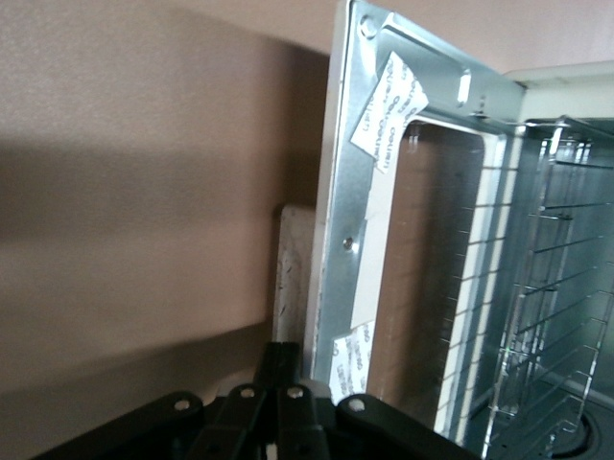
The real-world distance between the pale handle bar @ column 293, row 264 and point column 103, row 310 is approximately 75 millimetres.
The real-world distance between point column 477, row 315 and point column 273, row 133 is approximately 190 millimetres.
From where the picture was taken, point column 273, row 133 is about 164 millimetres away.
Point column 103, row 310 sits 131 millimetres from the camera.
